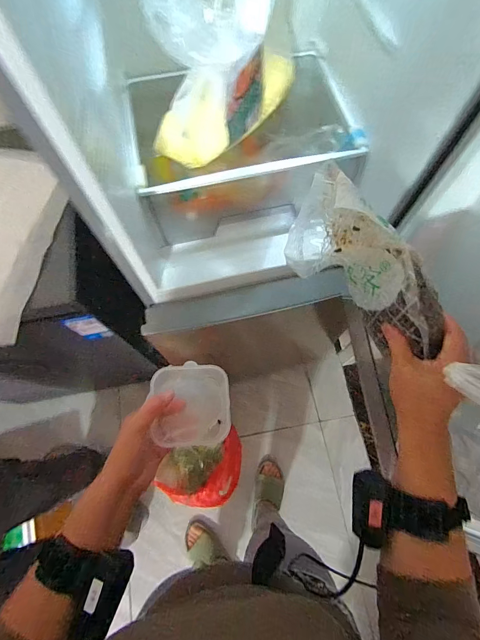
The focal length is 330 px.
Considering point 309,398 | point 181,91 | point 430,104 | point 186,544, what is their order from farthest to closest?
point 309,398, point 186,544, point 181,91, point 430,104

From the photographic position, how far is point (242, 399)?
1406 mm

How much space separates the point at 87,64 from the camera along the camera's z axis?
0.408 m

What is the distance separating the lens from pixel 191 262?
2.301ft

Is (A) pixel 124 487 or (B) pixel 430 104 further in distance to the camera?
(B) pixel 430 104

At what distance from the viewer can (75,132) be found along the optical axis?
0.339 m

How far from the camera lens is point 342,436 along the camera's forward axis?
1358 mm

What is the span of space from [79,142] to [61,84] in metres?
0.048

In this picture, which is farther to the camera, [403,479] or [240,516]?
[240,516]

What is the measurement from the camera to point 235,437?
1159 mm

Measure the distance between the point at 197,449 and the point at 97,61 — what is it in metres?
1.090

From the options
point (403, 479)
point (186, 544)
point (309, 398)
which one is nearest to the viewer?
point (403, 479)

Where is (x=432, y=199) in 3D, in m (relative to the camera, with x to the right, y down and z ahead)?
(0.253, -0.157, 0.430)

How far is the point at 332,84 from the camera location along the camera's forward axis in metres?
0.666

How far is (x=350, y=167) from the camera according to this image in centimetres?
62.5

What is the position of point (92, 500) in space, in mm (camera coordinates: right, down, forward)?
(-156, 191, 349)

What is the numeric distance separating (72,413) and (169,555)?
715 millimetres

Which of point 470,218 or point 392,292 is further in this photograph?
point 470,218

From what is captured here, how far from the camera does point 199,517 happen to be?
1.263 m

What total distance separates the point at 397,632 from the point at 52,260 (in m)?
0.781

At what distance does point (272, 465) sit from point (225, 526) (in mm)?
282

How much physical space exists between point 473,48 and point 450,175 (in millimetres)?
132

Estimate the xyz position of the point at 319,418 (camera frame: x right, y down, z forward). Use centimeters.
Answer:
(34.2, 42.1, 139.5)
